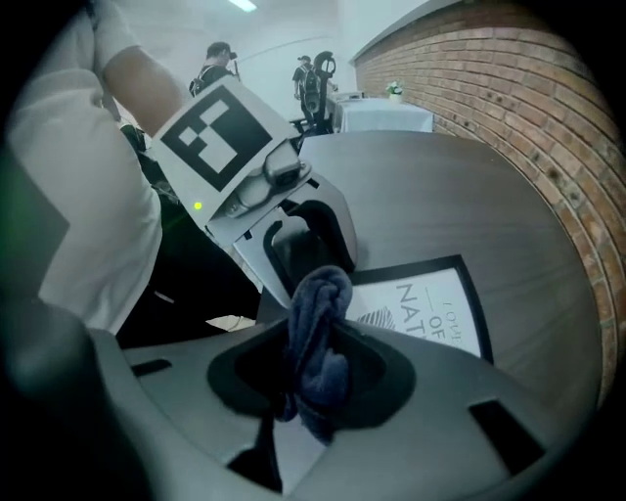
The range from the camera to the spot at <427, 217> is 0.195 metres.
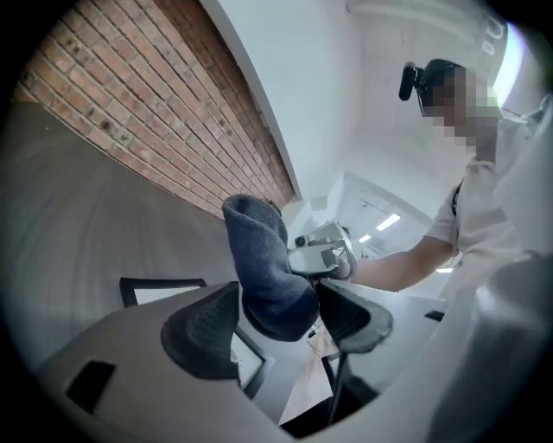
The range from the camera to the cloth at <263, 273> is 0.096 metres.
